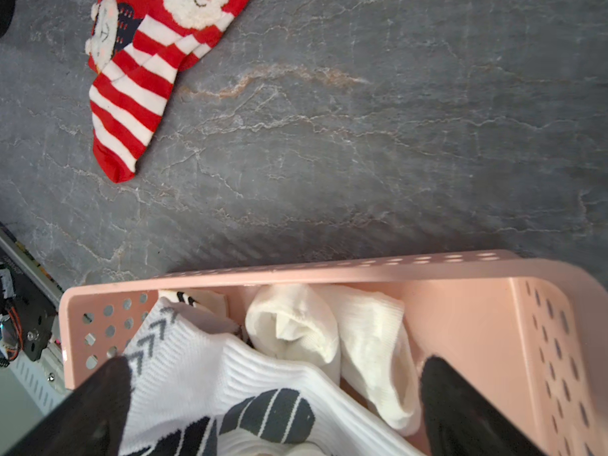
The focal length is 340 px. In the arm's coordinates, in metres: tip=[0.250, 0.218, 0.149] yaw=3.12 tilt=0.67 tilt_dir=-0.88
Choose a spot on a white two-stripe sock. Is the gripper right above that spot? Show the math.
White two-stripe sock: at (254, 403)
Going straight down, the gripper lands at: (362, 286)
Error right in the picture ≈ -0.050 m
Error up in the picture ≈ -0.057 m
Picture right, in the arm's axes = (cos(yaw), sin(yaw)) = (cos(3.12), sin(3.12)) = (-1.000, 0.022)
Picture up, in the arm's axes = (-sin(yaw), cos(yaw)) = (-0.022, -1.000)
Move = error right × picture right + error up × picture up = -0.050 × (-1.000, 0.022) + (-0.057) × (-0.022, -1.000) = (0.051, 0.056) m
New position = tip + move = (0.250, 0.218) + (0.051, 0.056) = (0.301, 0.274) m
Distance to move = √(0.051² + 0.056²) = 0.076 m
Lined up (within 0.02 m)? 0.076 ≥ 0.02, so no
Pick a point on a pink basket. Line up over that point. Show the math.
Pink basket: at (520, 323)
Going straight down, the gripper lands at: (362, 286)
Error right in the picture ≈ 0.079 m
Error up in the picture ≈ -0.013 m
Picture right, in the arm's axes = (cos(yaw), sin(yaw)) = (cos(3.12), sin(3.12)) = (-1.000, 0.022)
Picture up, in the arm's axes = (-sin(yaw), cos(yaw)) = (-0.022, -1.000)
Move = error right × picture right + error up × picture up = 0.079 × (-1.000, 0.022) + (-0.013) × (-0.022, -1.000) = (-0.079, 0.015) m
New position = tip + move = (0.250, 0.218) + (-0.079, 0.015) = (0.171, 0.233) m
Distance to move = √((-0.079)² + 0.015²) = 0.080 m
Lined up before moving (within 0.02 m)? 0.080 ≥ 0.02, so no
